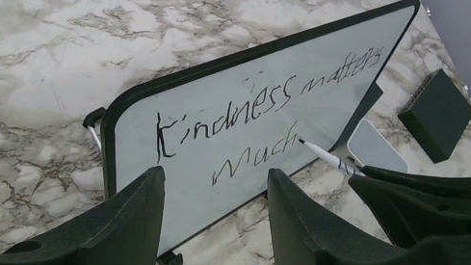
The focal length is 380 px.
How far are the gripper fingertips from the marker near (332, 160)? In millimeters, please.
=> 223 millimeters
